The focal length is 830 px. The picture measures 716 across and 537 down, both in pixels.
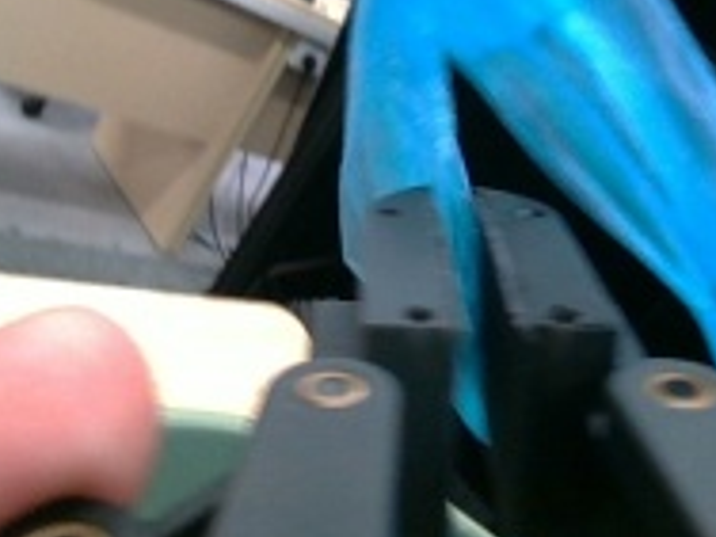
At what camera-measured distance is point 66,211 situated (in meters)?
2.155

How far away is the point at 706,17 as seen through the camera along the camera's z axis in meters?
1.277

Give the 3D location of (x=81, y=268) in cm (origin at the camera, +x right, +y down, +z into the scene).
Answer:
(-65.1, -0.3, 197.8)

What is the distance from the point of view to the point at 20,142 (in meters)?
2.339

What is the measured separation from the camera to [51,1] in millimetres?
1639

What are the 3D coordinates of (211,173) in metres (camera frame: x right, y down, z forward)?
(-0.380, -0.251, 2.159)

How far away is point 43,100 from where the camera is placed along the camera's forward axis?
2.591 m

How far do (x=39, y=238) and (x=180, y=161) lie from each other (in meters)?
0.431

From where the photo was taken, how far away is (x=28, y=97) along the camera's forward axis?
2593mm

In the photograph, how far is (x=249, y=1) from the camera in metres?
1.849

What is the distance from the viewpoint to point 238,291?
180.7cm

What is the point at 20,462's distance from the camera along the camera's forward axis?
2.34 inches

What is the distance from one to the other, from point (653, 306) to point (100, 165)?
175.5cm

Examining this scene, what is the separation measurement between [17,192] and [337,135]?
3.053ft

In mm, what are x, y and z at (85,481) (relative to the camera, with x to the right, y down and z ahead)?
(-20, 16, 62)
